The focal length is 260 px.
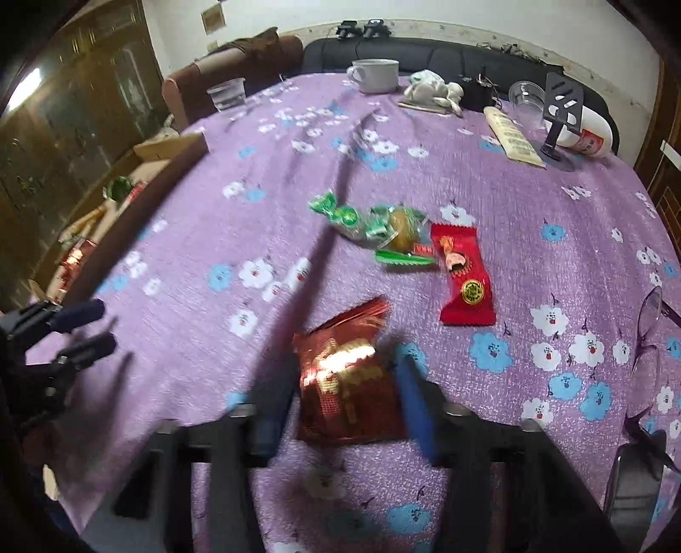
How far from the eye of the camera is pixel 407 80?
0.425 metres

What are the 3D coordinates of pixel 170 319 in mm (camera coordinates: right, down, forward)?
(-127, 19, 157)

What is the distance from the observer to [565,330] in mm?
122

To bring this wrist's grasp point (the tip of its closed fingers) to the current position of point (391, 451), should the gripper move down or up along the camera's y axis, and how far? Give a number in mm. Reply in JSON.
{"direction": "down", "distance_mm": 38}

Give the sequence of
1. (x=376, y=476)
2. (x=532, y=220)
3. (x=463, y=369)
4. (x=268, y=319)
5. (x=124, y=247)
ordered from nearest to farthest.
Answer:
(x=376, y=476) < (x=463, y=369) < (x=268, y=319) < (x=532, y=220) < (x=124, y=247)

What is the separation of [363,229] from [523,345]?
0.122 meters

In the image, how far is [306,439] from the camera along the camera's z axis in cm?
11.2

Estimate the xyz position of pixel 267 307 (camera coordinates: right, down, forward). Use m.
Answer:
(-0.048, 0.009, 0.155)

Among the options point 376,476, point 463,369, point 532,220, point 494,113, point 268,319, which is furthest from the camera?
point 494,113

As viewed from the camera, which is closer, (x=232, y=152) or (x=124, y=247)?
(x=124, y=247)

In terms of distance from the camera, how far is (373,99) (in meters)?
0.351

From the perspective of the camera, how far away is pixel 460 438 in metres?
0.062

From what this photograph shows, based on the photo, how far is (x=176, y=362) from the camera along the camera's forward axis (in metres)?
0.138

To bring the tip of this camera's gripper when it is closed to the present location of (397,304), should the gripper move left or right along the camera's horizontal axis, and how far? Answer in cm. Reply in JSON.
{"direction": "right", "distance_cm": 2.7}

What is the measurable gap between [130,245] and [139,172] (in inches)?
8.89

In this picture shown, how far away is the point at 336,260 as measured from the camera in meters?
0.170

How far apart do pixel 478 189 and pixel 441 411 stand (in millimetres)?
199

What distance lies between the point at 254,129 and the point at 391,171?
24.3 centimetres

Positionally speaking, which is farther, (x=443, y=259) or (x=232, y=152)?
(x=232, y=152)

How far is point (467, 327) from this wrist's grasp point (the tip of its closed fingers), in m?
0.069

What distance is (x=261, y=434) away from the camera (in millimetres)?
67

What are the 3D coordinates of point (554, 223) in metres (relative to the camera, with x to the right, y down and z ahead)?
(0.180, -0.060, 0.169)

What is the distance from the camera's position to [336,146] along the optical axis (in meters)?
0.253

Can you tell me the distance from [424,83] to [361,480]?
1.534 feet

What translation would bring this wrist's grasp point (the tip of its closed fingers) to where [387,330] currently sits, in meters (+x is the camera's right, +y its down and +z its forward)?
(0.020, -0.016, 0.011)

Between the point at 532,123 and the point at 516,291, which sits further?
the point at 532,123

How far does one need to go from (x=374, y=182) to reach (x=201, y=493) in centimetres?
25.7
